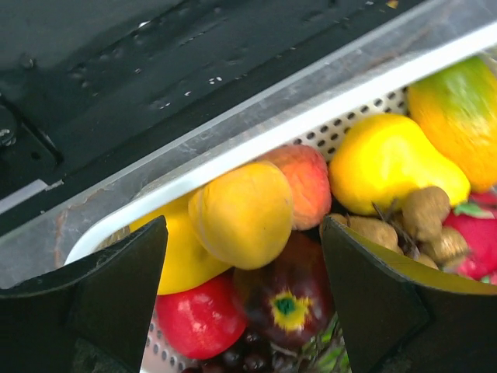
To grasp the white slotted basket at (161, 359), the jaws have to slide left.
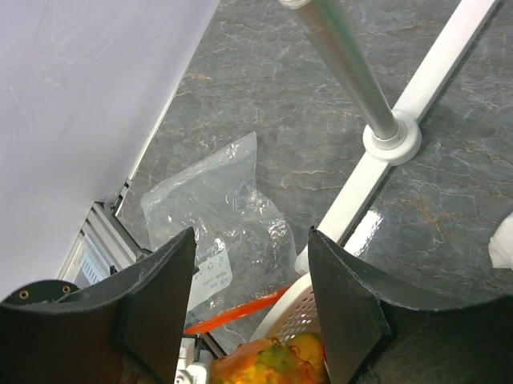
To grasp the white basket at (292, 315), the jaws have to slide right.
